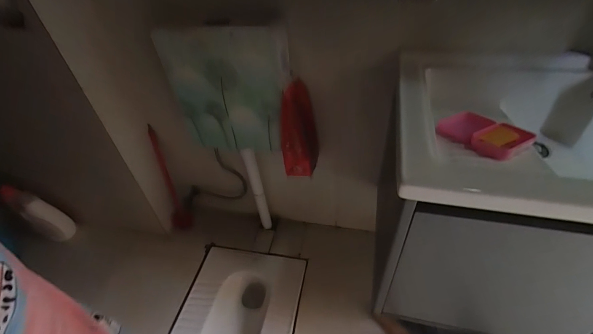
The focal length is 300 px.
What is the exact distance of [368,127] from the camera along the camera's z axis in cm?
95.2

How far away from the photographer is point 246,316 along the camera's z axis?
51.49 inches

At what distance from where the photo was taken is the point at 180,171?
1.348m

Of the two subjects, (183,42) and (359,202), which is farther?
(359,202)

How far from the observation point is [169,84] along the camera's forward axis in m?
0.984

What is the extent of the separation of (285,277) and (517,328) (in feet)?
2.620

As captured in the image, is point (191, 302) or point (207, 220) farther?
point (207, 220)

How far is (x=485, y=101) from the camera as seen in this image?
2.495 ft

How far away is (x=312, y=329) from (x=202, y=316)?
0.431 meters

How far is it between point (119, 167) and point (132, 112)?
8.67 inches

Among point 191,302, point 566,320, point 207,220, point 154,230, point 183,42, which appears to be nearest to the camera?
point 566,320

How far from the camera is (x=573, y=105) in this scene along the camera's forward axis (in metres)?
0.709

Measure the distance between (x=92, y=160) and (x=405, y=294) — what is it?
114.1cm

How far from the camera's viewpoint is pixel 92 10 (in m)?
0.899

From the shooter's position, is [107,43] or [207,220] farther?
[207,220]

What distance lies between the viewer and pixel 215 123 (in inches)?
39.88

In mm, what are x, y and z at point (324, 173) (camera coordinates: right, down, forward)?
(110, 25, 1142)

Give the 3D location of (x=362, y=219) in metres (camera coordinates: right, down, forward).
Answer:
(0.297, 0.239, 1.336)

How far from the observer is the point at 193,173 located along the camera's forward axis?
1.344 meters

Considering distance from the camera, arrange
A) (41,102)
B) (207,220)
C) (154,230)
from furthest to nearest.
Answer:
(207,220) > (154,230) > (41,102)

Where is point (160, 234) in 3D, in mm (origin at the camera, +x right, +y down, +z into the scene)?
(-630, 314, 1374)

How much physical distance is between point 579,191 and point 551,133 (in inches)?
15.19

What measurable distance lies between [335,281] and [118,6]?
120.7cm
